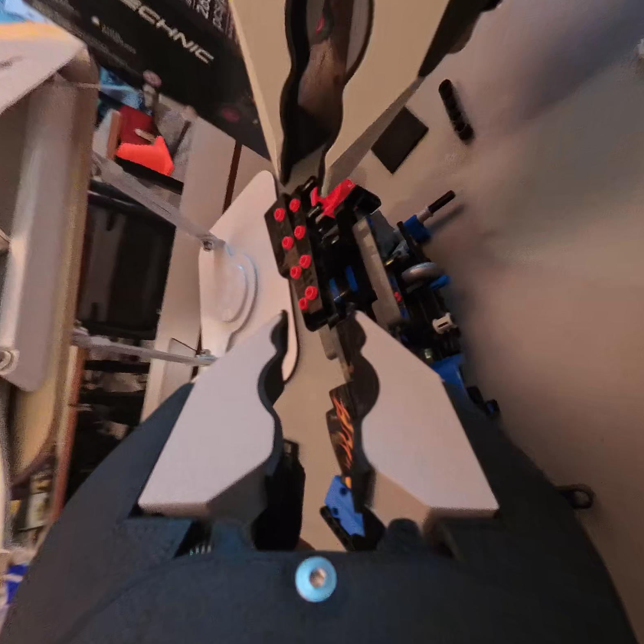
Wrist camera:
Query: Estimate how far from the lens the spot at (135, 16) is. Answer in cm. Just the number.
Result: 20.2
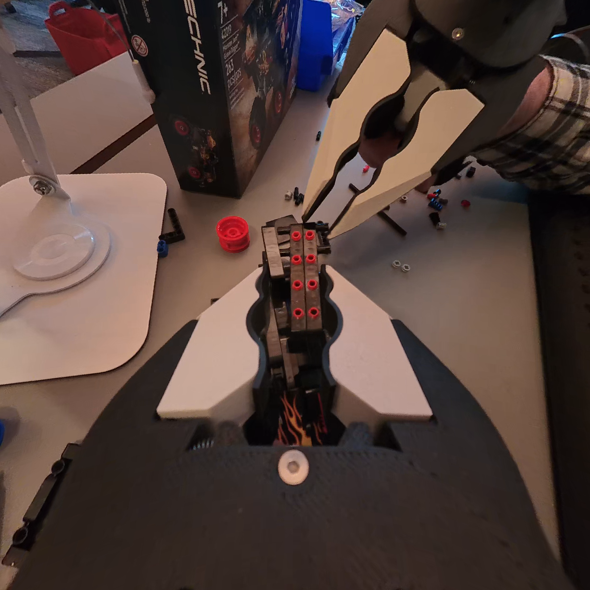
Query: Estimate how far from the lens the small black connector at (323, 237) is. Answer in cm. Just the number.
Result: 15.6
